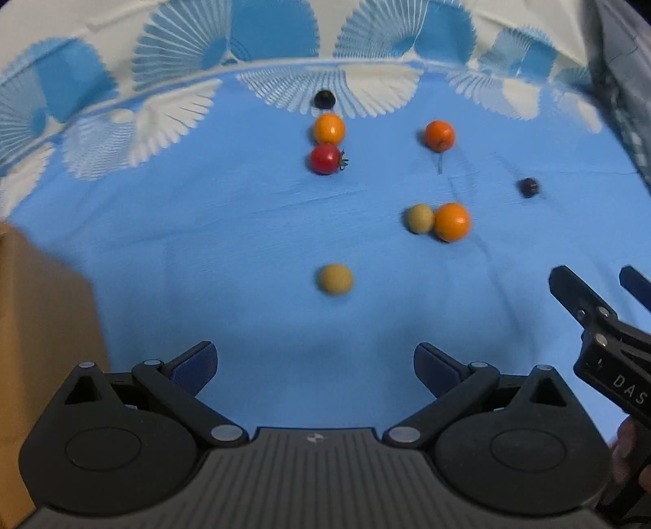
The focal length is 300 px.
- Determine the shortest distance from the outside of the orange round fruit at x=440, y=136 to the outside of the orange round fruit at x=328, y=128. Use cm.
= 9.8
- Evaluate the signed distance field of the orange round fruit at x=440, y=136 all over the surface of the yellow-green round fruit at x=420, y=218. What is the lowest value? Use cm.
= 9.5
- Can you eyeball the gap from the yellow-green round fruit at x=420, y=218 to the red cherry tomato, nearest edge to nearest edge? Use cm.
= 8.2
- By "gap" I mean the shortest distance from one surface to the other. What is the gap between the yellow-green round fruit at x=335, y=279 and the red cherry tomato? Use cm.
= 10.3
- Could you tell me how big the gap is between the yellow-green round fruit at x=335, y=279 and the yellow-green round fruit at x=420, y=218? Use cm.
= 8.0
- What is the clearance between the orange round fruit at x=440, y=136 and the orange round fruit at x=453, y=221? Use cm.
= 9.1
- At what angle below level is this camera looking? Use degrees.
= 68
